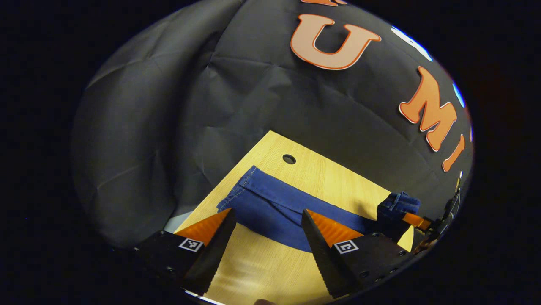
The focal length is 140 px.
Question: Camera distance of the wall at (169,106)?
Answer: 361 millimeters

Question: Give me the range from the camera to the point at (348,167).
Answer: 601 millimeters

Question: Estimate how far from the lens the point at (170,184) is.
Answer: 595 millimeters

Question: Which of the point at (350,227) and the point at (300,252) is at the greater distance from the camera?
Answer: The point at (350,227)

Question: What's the range from the camera to the point at (285,91)?
Answer: 483 millimeters

Question: What's the distance from my viewpoint to the point at (280,115)?
Answer: 571 millimeters

Question: How much distance separates the camera from the point at (302,245)?
Answer: 275 millimeters

